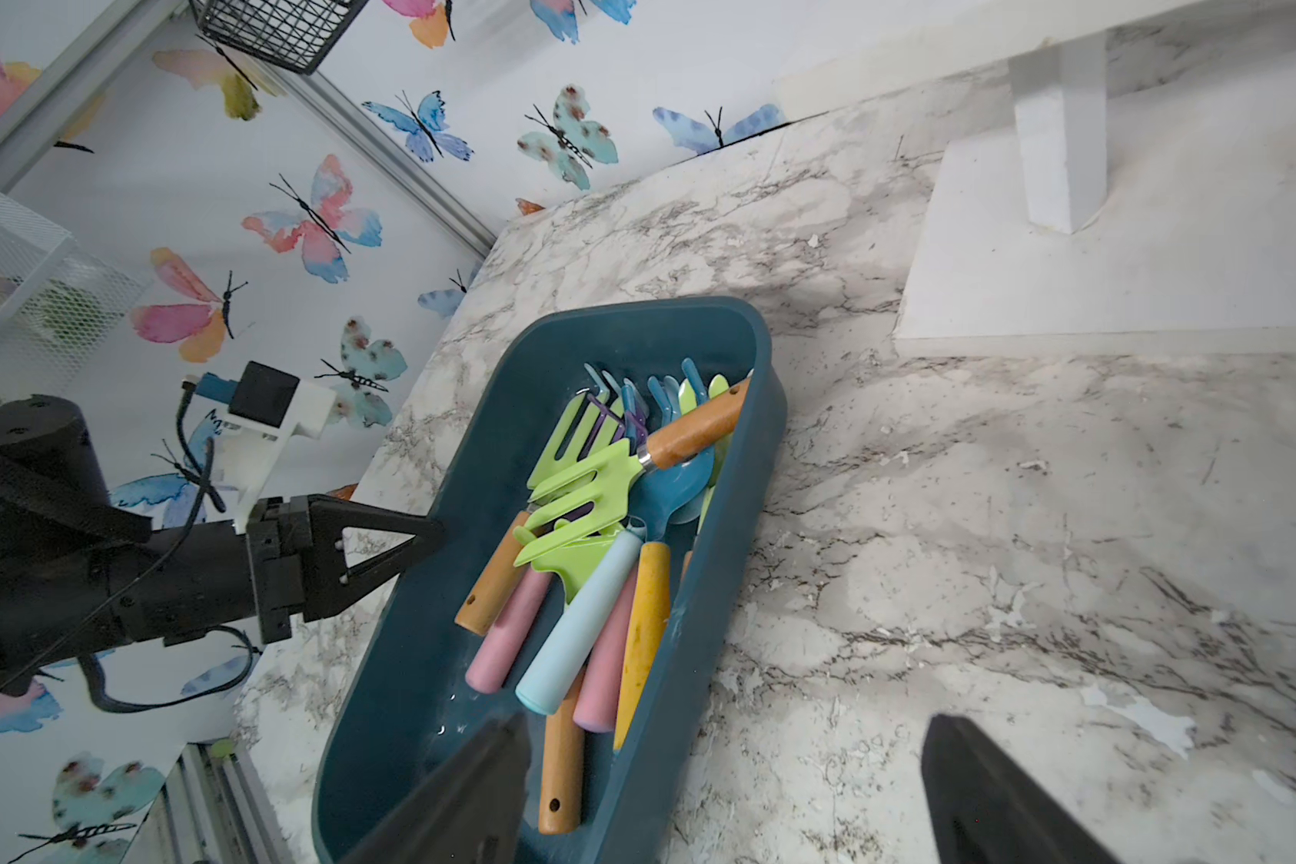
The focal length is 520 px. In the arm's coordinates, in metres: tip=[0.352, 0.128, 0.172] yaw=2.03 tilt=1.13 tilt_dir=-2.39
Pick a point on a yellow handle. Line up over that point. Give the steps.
Yellow handle: at (653, 584)
Going straight down, the gripper lands at: (919, 793)
Gap right in the image ≈ -0.111 m
Gap up in the image ≈ 0.089 m
Image right, in the arm's axes = (cos(yaw), sin(yaw)) = (cos(2.03), sin(2.03)) = (-0.443, 0.896)
Image up, in the arm's axes = (-sin(yaw), cos(yaw)) = (-0.896, -0.443)
Move = gap right × image right + gap up × image up = -0.111 × (-0.443, 0.896) + 0.089 × (-0.896, -0.443) = (-0.031, -0.139) m
Target = tip + move = (0.352, 0.128) + (-0.031, -0.139) = (0.321, -0.011) m
Distance to move = √((-0.031)² + (-0.139)²) = 0.142 m
Lined up already (within 0.02 m)? 0.142 ≥ 0.02, so no
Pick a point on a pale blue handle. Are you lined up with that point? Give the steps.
Pale blue handle: at (550, 674)
Going straight down, the gripper lands at: (919, 793)
Gap right in the image ≈ -0.168 m
Gap up in the image ≈ 0.050 m
Image right, in the arm's axes = (cos(yaw), sin(yaw)) = (cos(2.03), sin(2.03)) = (-0.443, 0.896)
Image up, in the arm's axes = (-sin(yaw), cos(yaw)) = (-0.896, -0.443)
Move = gap right × image right + gap up × image up = -0.168 × (-0.443, 0.896) + 0.050 × (-0.896, -0.443) = (0.030, -0.173) m
Target = tip + move = (0.352, 0.128) + (0.030, -0.173) = (0.382, -0.045) m
Distance to move = √(0.030² + (-0.173)²) = 0.176 m
Lined up (within 0.02 m)? 0.176 ≥ 0.02, so no
